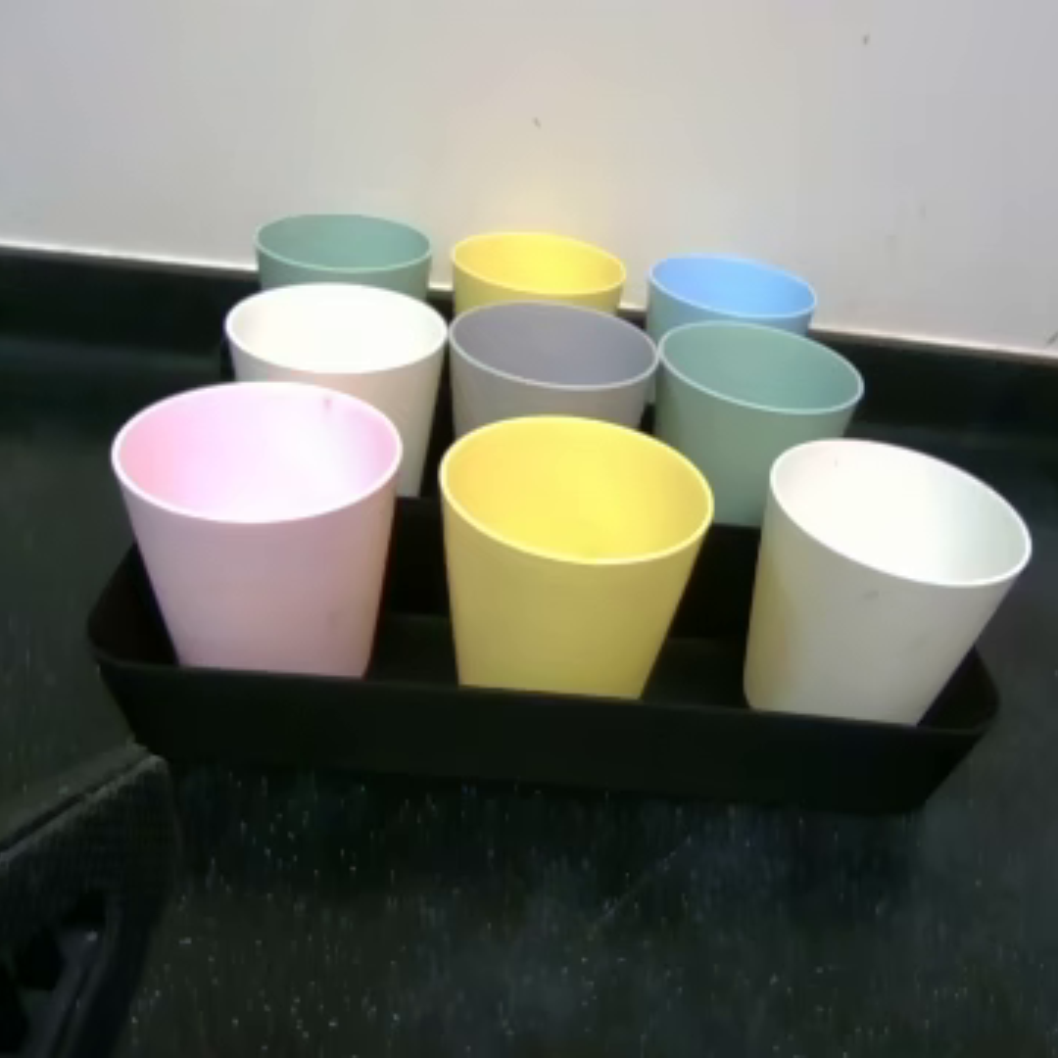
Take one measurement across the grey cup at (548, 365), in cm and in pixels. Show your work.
Real size ≈ 7.9 cm
Edge pixels: (450, 369), (656, 362)
Size in pixels = √((656 − 450)² + (369 − 362)²) = 206 px
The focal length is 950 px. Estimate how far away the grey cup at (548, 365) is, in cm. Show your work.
Distance = focal length × real size / size in pixels = 950 × 7.9 / 206 = 36.4 cm
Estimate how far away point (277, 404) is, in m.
0.288
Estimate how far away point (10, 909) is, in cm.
7.2
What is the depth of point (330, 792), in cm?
27.8
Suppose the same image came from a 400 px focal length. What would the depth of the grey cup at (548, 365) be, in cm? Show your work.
Distance = focal length × real size / size in pixels = 400 × 7.9 / 206 = 15.3 cm
